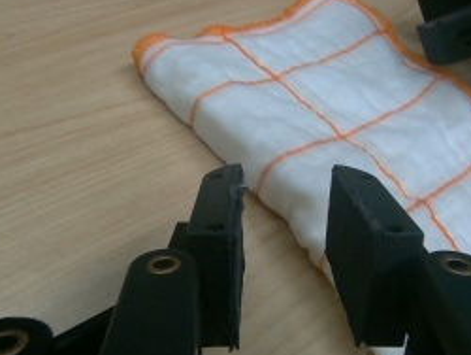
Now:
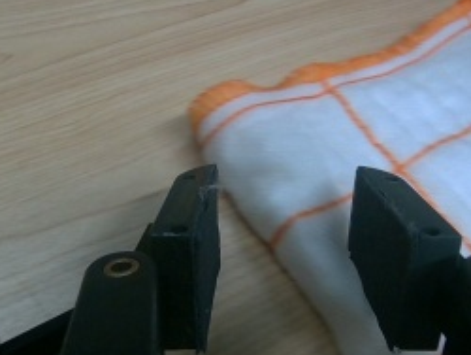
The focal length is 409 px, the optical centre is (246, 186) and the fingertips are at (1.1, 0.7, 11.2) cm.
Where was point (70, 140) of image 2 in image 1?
[57, 79]
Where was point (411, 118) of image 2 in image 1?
[284, 52]
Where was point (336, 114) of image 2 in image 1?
[230, 51]
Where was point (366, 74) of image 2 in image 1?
[256, 32]
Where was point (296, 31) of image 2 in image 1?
[210, 11]
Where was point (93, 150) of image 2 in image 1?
[72, 84]
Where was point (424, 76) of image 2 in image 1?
[296, 30]
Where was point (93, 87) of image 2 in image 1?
[70, 50]
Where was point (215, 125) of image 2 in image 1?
[148, 58]
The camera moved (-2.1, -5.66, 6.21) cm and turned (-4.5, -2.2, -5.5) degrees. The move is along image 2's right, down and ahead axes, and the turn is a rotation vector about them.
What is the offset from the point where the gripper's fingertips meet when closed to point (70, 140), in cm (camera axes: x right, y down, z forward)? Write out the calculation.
Match in image 1: (57, 79)
Lens distortion: small
Without the rotation = (57, 79) rotated by (4.5, 2.2, 5.5) degrees = (84, 29)
Disparity in y = 29 - 140 = -111 px
Pixels from centre = 29 - 186 = -157 px
Depth = (focal length × move down - pixels from centre × move ahead) / disparity = (409 × (-5.66) - (-157) × 6.21) / (-111) = (-2314.94 - (-974.97)) / (-111) = -1339.97 / (-111) = 12.1 cm
Right of the camera = (x - centre x) × depth / focal length = (70 - 246) × 12.1 / 409 = -5.2 cm
Down from the camera = (y - centre y) × depth / focal length = (140 - 186) × 12.1 / 409 = -1.4 cm
Offset = (right, down, depth) - fingertips = (-5.2, -1.4, 12.1) - (1.1, 0.7, 11.2) = (-6.3, -2.1, 0.9) cm
Would the fingertips close on that exact spot? no
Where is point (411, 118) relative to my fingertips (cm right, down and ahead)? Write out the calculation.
Match in image 1: (284, 52)
Lens distortion: small
Without the rotation = (284, 52) rotated by (4.5, 2.2, 5.5) degrees = (316, 20)
Disparity in y = 20 - 118 = -98 px
Pixels from centre = 20 - 186 = -166 px
Depth = (focal length × move down - pixels from centre × move ahead) / disparity = (409 × (-5.66) - (-166) × 6.21) / (-98) = (-2314.94 - (-1030.86)) / (-98) = -1284.08 / (-98) = 13.1 cm
Right of the camera = (x - centre x) × depth / focal length = (411 - 246) × 13.1 / 409 = 5.3 cm
Down from the camera = (y - centre y) × depth / focal length = (118 - 186) × 13.1 / 409 = -2.2 cm
Offset = (right, down, depth) - fingertips = (5.3, -2.2, 13.1) - (1.1, 0.7, 11.2) = (4.2, -2.9, 1.9) cm
Would the fingertips close on that exact spot? no
